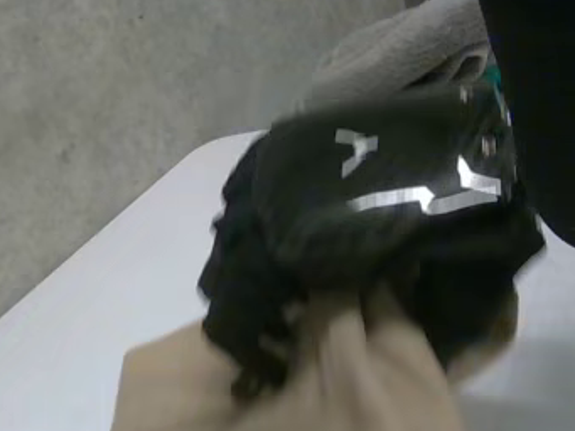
Checking the point at [41, 273] against the point at [162, 292], the one with less depth is the point at [162, 292].
The point at [7, 78] has a depth from the camera of 28.7 in.
The camera is separated from the point at [137, 303] by 23.9 in.
The distance from the camera to the point at [177, 15] is 38.5 in.
